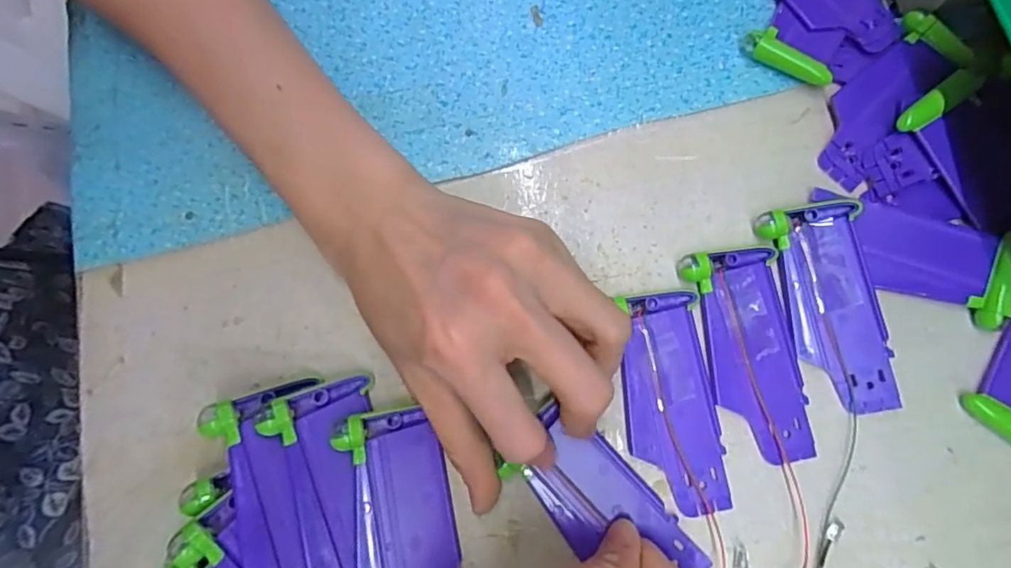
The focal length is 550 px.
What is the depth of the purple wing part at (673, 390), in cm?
23.0
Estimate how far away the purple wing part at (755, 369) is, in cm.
23.5
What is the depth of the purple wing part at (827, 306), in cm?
23.8
